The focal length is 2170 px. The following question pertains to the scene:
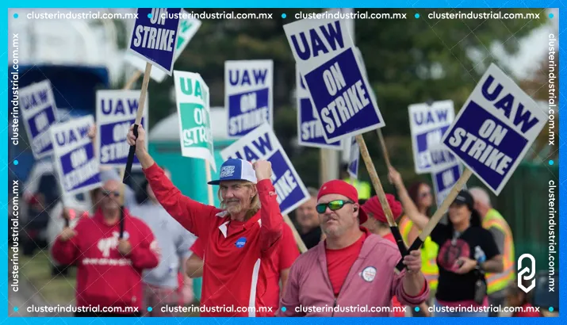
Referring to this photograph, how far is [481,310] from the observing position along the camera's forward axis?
15.2 meters

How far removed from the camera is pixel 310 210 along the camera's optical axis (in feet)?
54.5

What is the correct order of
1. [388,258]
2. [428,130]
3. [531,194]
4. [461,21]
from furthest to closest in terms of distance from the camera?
[461,21] > [531,194] > [428,130] > [388,258]

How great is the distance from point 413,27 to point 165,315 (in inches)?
951

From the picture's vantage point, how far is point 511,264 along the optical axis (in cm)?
1789

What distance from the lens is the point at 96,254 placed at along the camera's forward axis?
16469mm

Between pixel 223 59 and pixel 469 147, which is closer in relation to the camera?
pixel 469 147

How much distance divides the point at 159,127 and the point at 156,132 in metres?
0.26

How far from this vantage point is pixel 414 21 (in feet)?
139

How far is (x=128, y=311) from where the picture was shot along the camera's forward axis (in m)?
16.3

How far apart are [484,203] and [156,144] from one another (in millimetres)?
9866

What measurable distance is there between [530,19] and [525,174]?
13.2m

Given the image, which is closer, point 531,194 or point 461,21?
point 531,194

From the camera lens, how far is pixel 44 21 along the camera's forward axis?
16.6 metres

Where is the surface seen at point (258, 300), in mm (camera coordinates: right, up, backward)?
(-142, -793, -12484)

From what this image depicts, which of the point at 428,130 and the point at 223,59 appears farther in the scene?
the point at 223,59

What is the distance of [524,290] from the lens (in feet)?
48.1

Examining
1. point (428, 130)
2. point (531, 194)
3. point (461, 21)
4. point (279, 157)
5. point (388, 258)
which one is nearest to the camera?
point (388, 258)

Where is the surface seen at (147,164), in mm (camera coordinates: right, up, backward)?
(-817, -12, -12977)

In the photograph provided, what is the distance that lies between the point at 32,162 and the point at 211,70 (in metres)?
10.2

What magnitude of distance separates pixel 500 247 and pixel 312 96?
13.7 ft

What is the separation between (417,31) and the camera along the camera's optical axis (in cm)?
4287

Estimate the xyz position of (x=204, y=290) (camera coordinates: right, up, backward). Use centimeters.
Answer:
(-46, -74, -1259)
